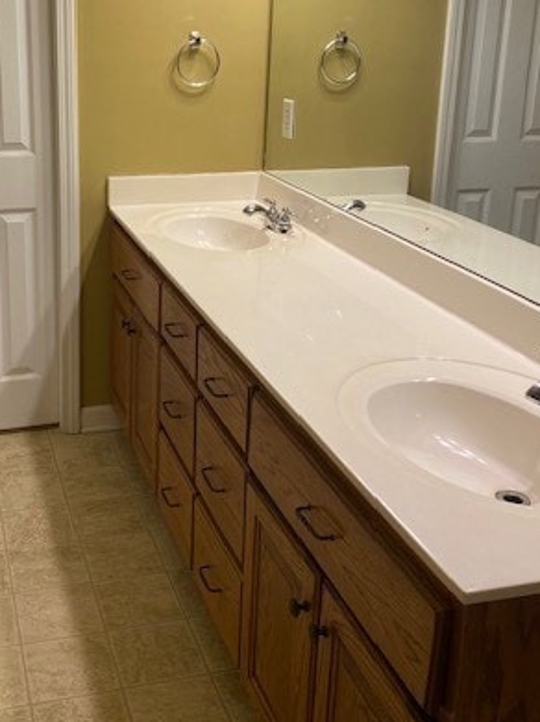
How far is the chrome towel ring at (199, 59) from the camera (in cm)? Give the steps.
Edges: (212, 42), (178, 90)
Real span ≈ 19.4 cm
Span in pixels = √((212 - 178)² + (90 - 42)²) = 59 px
Focal length ≈ 890 px
Depth = focal length · real span / span in pixels = 890 · 19.4 / 59 = 292.6 cm
